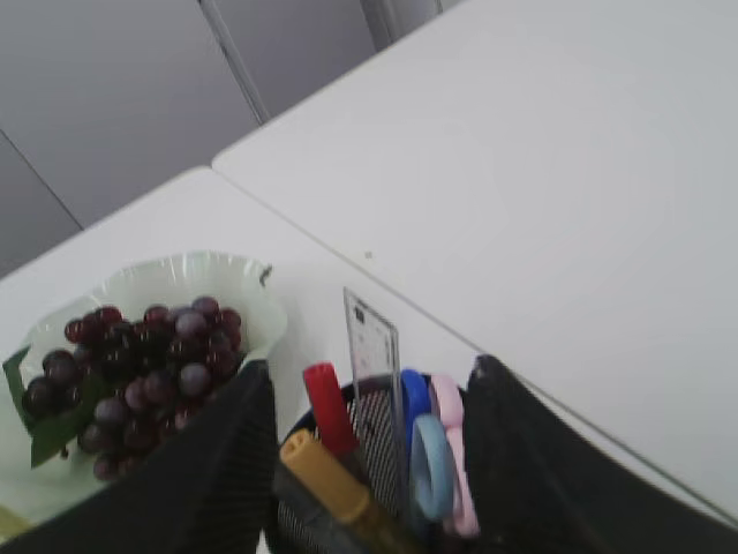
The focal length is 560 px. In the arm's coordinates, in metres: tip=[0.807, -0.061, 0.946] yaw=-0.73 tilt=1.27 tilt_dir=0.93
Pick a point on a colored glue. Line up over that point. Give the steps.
Colored glue: at (434, 468)
Where the gripper would land: (427, 500)
Gap right in the picture ≈ 0.004 m
Gap up in the picture ≈ 0.006 m
Picture right, in the arm's axes = (cos(yaw), sin(yaw)) = (cos(-0.73), sin(-0.73)) = (0.745, -0.667)
Picture up, in the arm's axes = (-sin(yaw), cos(yaw)) = (0.667, 0.745)
Move = gap right × picture right + gap up × picture up = 0.004 × (0.745, -0.667) + 0.006 × (0.667, 0.745) = (0.007, 0.002) m
Target = tip + move = (0.807, -0.061) + (0.007, 0.002) = (0.814, -0.059) m
Distance to move = √(0.007² + 0.002²) = 0.007 m
Lined up before moving (within 0.02 m)? 0.007 < 0.02, so yes
